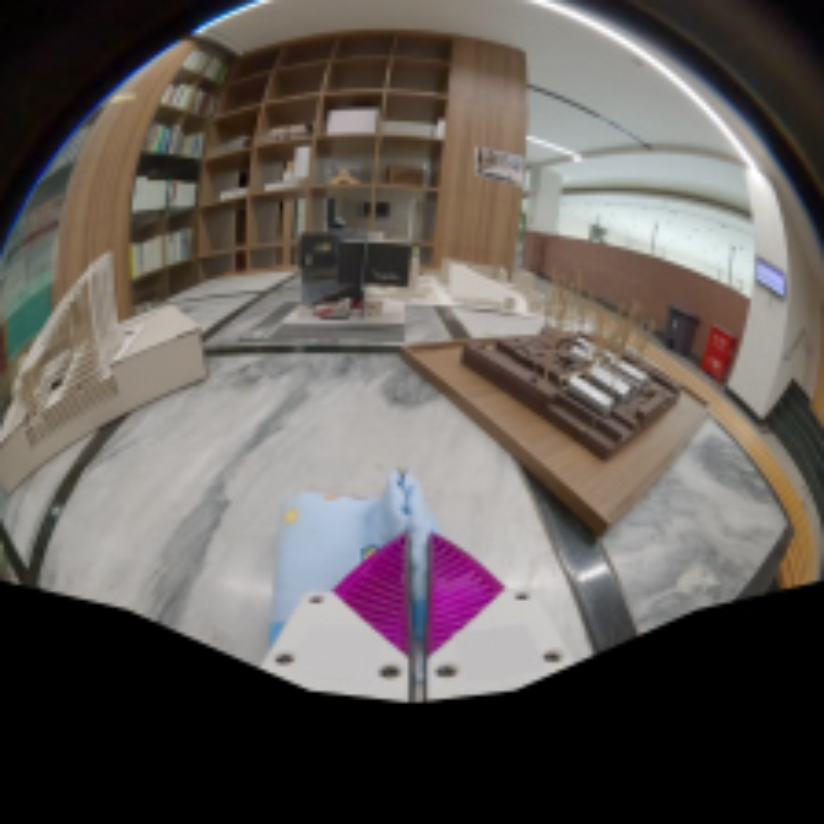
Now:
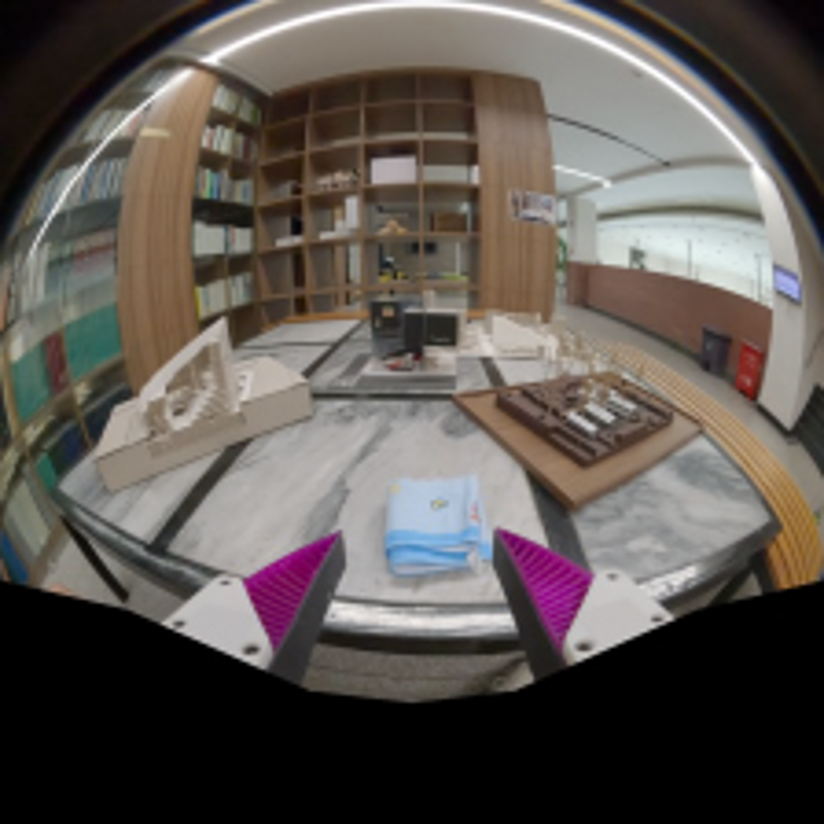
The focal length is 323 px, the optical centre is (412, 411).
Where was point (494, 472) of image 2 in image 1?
[471, 469]
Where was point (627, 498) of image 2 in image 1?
[663, 506]
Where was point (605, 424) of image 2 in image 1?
[618, 397]
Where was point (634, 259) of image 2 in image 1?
[595, 234]
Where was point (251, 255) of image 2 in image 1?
[193, 210]
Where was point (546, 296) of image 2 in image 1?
[505, 255]
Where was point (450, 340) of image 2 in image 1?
[399, 278]
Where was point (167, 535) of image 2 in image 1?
[37, 559]
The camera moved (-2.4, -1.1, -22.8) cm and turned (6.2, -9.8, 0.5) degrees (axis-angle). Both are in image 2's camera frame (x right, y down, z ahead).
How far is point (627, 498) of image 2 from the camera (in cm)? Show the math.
In image 1: (663, 506)
Lens distortion: too large to triangulate
Depth by eye: about 43.5 cm
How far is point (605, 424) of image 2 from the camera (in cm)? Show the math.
In image 1: (618, 397)
Lens distortion: too large to triangulate
Depth by eye: about 57.9 cm
